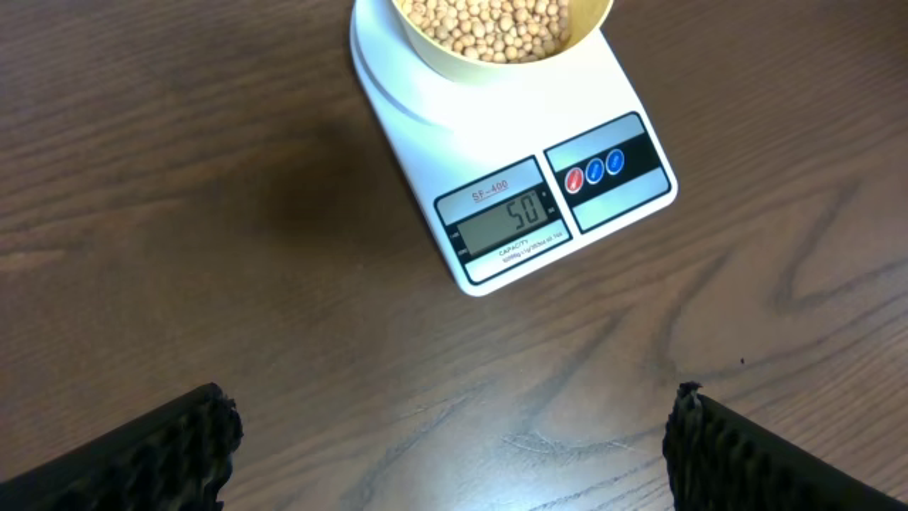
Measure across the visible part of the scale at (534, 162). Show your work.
Real size: about 15.0 cm
Opposite edges: (398, 158), (613, 56)
Apparent size = sqrt((613 - 398)^2 + (158 - 56)^2) = 238 px
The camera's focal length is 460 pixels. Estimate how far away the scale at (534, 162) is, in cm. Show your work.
Depth = focal length * real size / apparent size = 460 * 15.0 / 238 = 29.0 cm
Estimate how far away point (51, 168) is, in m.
0.272
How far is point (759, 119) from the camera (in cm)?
31.6
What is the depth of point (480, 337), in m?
0.275
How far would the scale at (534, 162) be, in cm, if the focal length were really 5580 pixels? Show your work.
Depth = focal length * real size / apparent size = 5580 * 15.0 / 238 = 351.7 cm
